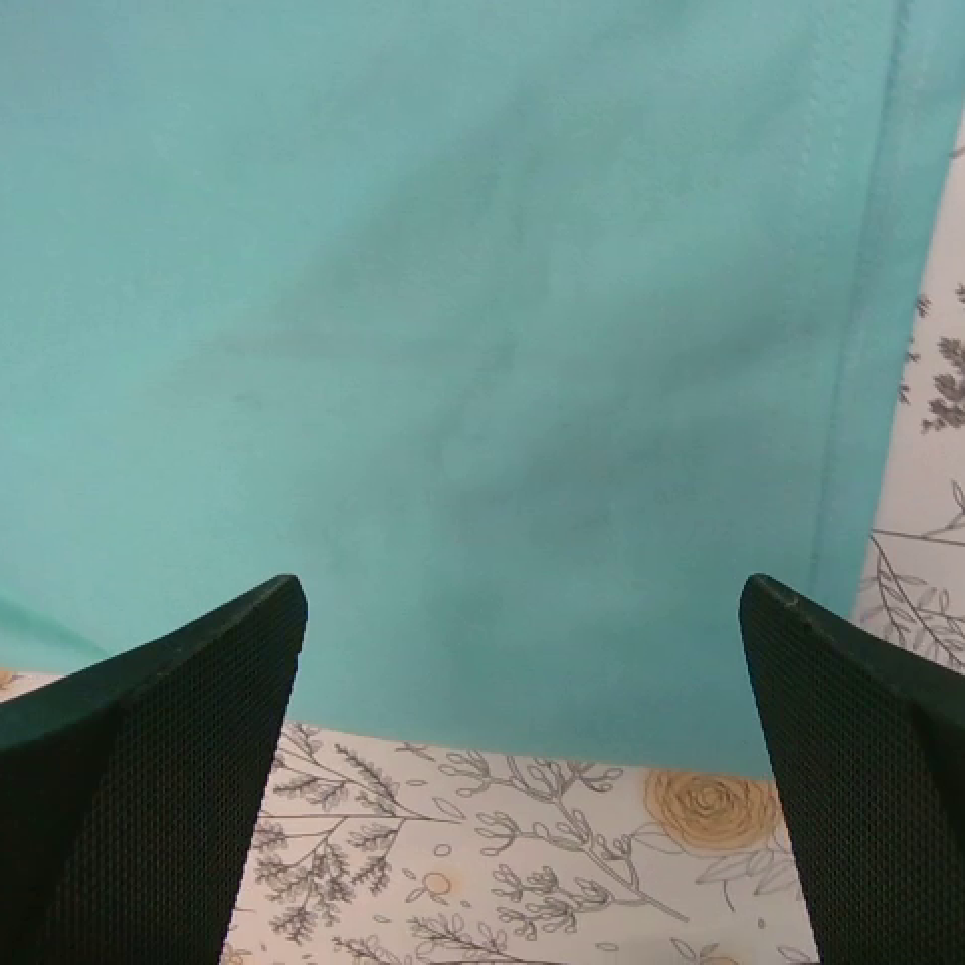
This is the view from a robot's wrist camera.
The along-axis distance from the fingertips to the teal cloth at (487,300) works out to 8.2cm.
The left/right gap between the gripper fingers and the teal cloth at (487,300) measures 0.9cm to the left.
